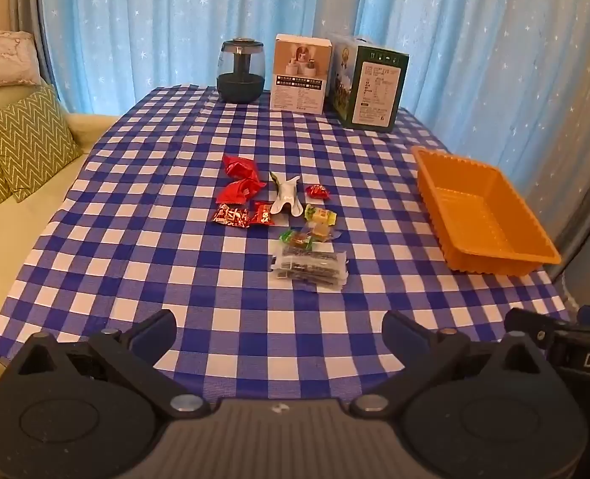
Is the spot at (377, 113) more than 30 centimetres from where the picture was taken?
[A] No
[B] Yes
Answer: [B]
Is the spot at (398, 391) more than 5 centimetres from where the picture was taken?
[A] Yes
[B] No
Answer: [A]
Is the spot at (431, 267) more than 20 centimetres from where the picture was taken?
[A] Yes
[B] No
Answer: [A]
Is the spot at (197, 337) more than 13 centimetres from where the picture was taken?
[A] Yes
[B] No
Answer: [A]
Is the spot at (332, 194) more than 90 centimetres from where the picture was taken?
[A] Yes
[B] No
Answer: [B]
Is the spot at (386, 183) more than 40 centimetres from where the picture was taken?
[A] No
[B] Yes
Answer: [B]
